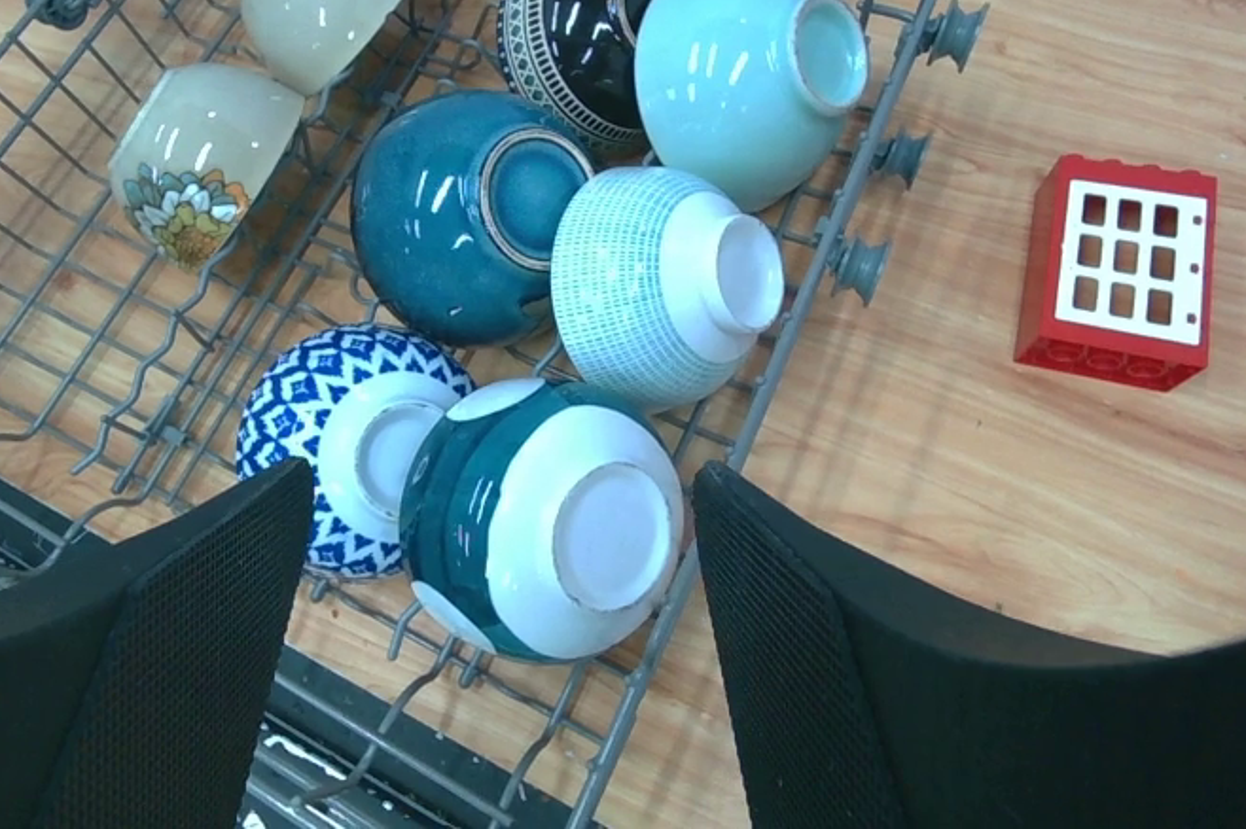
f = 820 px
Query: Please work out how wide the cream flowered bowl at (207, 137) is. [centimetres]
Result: That'd be about 6.6 centimetres.
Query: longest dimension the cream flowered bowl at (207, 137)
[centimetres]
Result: I'd say 9.8 centimetres.
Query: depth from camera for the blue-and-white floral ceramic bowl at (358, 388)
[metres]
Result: Depth: 0.323 metres.
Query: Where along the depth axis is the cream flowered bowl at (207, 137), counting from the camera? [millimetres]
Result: Roughly 383 millimetres.
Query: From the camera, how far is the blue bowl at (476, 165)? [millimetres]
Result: Maybe 332 millimetres.
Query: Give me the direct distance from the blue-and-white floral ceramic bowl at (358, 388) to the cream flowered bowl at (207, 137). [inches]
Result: Roughly 6.2 inches.
